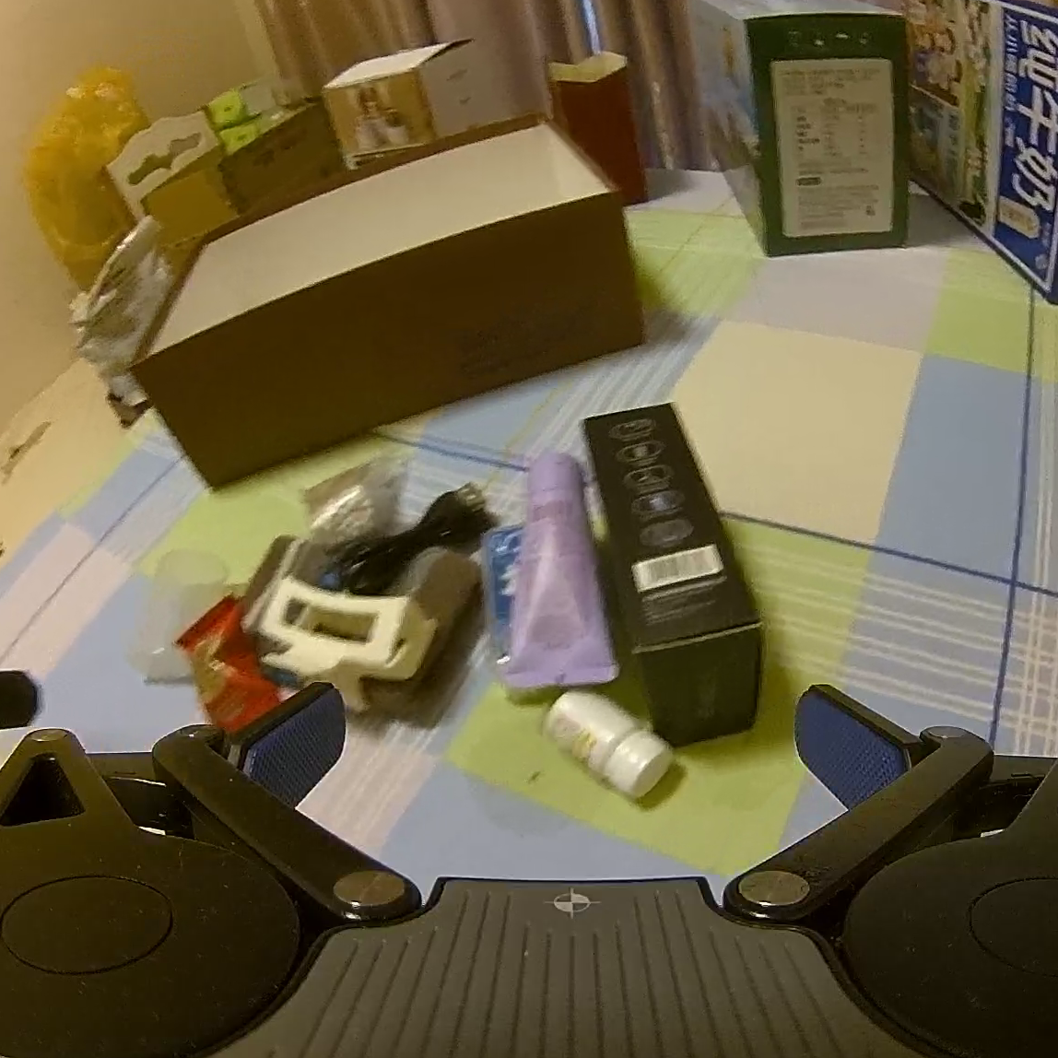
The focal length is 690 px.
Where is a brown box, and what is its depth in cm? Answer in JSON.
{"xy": [472, 263], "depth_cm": 38.9}
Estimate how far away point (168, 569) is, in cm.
39.5
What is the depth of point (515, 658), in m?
0.274
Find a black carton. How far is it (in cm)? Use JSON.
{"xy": [682, 600], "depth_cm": 22.6}
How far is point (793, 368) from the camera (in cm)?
41.5
